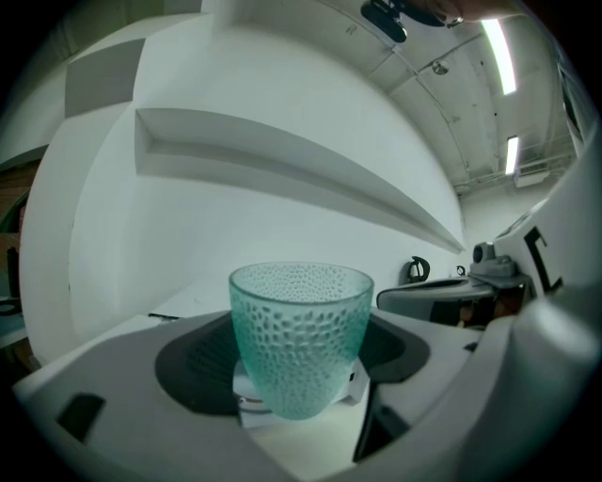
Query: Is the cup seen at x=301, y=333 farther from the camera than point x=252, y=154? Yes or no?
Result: no
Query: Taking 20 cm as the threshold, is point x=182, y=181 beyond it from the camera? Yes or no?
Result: yes
